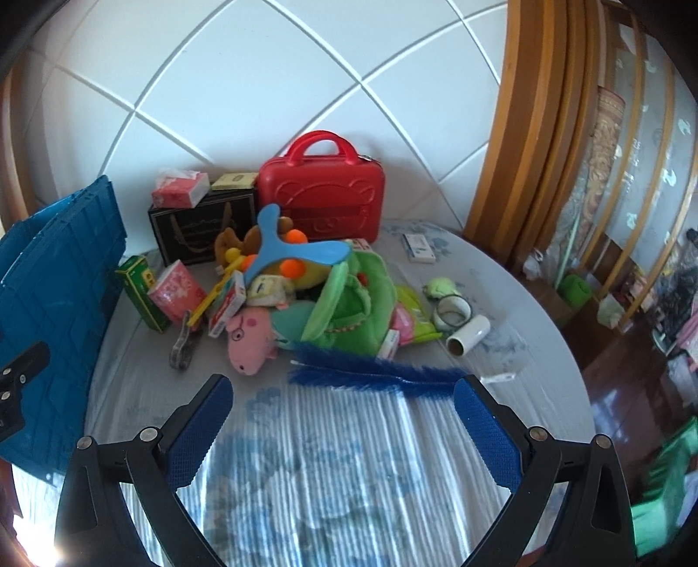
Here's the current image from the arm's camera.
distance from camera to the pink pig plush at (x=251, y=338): 409 millimeters
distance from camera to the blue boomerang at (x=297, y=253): 436 millimeters
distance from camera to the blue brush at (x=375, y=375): 405 millimeters
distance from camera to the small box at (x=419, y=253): 693 millimeters
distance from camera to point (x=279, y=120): 558 millimeters
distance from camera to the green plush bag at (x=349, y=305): 452 millimeters
